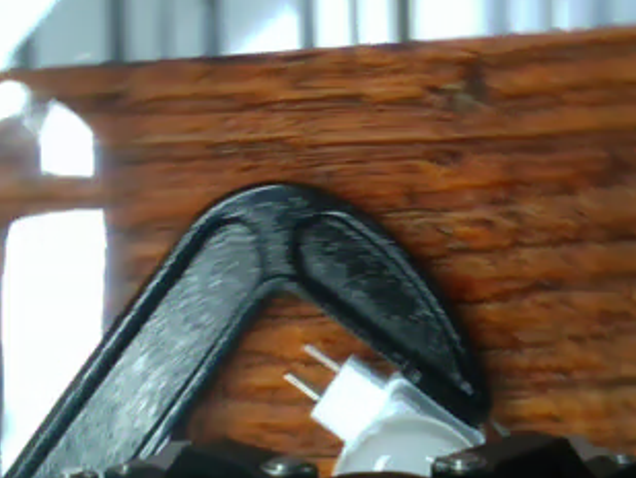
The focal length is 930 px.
Measured from the camera, the spot at pixel x=97, y=3 is 16.4 inches away.
The z-distance from the camera to the spot at pixel x=569, y=289 is 15.5 inches.
The segment joining the spot at pixel x=272, y=324 and the spot at pixel x=569, y=289 has a length of 5.1 inches.
The distance from the spot at pixel x=114, y=433 to the spot at pixel x=501, y=64 is 9.0 inches.
In the real scene, the spot at pixel x=289, y=25 and the spot at pixel x=97, y=3 are separated by 3.4 inches, point to point.
In this image, the depth of the spot at pixel x=289, y=25 is roughly 16.0 inches.
The spot at pixel x=272, y=324 appears at a camera distance of 16.2 inches.
